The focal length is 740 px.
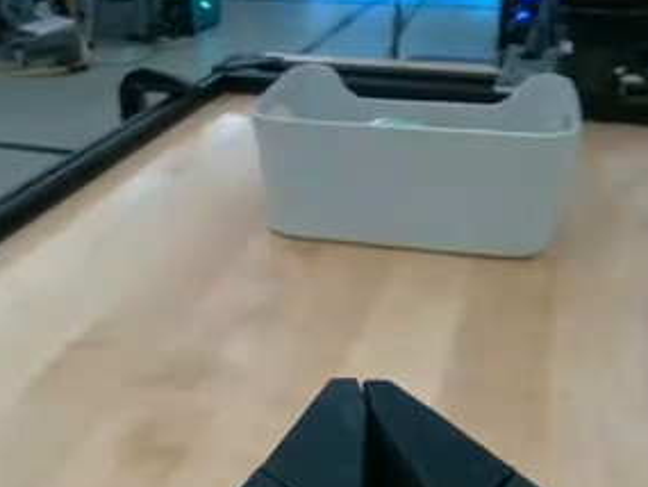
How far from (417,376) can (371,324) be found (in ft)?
0.162

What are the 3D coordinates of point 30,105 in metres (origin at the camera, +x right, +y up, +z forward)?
(-1.431, 0.667, 3.538)

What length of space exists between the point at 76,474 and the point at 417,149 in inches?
9.99

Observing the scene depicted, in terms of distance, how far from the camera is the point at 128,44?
446.0 centimetres

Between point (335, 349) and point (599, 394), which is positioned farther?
point (335, 349)

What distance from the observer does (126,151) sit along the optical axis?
0.621 m

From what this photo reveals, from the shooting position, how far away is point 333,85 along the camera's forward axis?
557mm

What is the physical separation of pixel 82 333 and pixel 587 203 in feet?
1.162

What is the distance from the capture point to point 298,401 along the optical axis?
0.343m

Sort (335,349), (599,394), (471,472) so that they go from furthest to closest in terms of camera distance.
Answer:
(335,349)
(599,394)
(471,472)

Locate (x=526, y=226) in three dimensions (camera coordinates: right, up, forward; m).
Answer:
(0.119, 0.010, 0.444)

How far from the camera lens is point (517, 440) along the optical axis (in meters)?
0.321

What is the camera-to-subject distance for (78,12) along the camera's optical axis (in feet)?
13.984

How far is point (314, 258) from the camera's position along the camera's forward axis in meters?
0.464

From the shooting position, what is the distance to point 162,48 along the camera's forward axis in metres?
4.201

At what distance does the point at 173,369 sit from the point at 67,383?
0.171ft

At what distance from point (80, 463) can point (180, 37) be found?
4.369 meters

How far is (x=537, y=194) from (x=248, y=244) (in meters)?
0.181

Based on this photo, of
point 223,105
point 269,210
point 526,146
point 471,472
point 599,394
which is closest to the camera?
point 471,472

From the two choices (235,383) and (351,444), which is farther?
(235,383)

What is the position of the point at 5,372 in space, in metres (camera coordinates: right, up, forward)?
(-0.160, -0.065, 0.359)

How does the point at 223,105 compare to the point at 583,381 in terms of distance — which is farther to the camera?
the point at 223,105

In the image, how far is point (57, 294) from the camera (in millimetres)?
424
